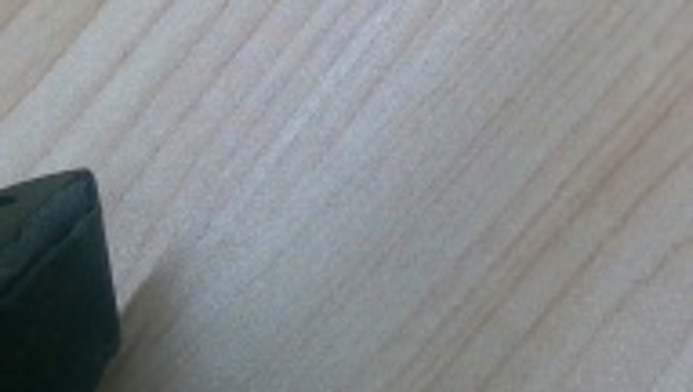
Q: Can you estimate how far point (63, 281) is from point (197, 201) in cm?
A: 3.0 cm
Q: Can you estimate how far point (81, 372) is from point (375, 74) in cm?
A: 5.6 cm
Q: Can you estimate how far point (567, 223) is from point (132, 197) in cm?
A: 5.7 cm
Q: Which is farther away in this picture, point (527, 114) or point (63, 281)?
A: Point (527, 114)
